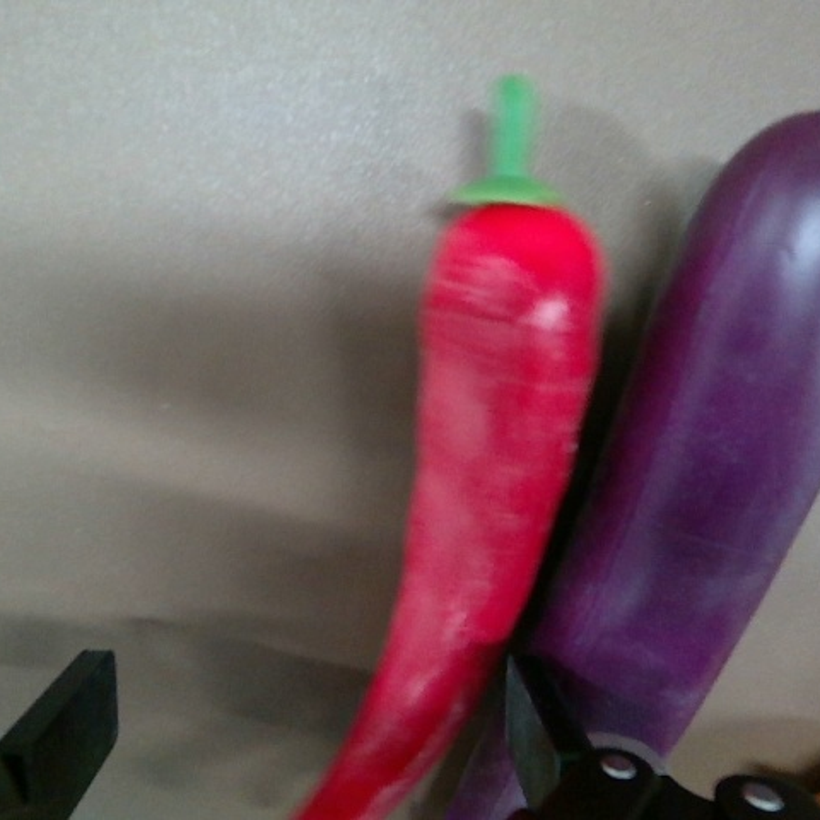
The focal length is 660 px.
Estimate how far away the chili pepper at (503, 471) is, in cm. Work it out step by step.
Real size ≈ 2.9 cm
Opposite edges: (418, 451), (564, 486)
Size in the image = √((564 - 418)² + (486 - 451)²) = 150 px
Depth = focal length · real size / size in the image = 660 · 2.9 / 150 = 12.8 cm
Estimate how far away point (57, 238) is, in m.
0.129
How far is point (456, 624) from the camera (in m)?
0.135
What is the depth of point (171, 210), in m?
0.129
